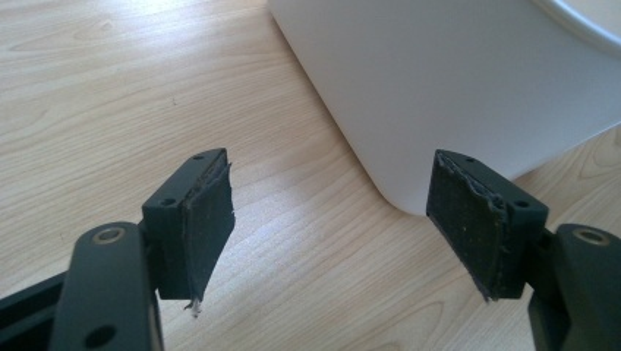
Prompt: Range to the white plastic tub at [454, 81] in cm? Number only.
Response: 14.8

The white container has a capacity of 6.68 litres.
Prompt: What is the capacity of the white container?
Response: 6.68 litres

Prompt: From this vantage point, how far off is point [576, 256] in cm? Number only.
Response: 6.0

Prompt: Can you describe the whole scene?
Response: Two dark gripper jaws with worn, frayed pads reach in from the lower left and lower right. Beyond them, a smooth white container with rounded corners sits on a pale wood-grain surface. Soft light reflects off the surface, which is otherwise clear.

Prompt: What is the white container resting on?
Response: A light wood-grain surface

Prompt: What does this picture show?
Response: A robot gripper's two dark jaws are open above a wood-grain surface, with a white container nearby.

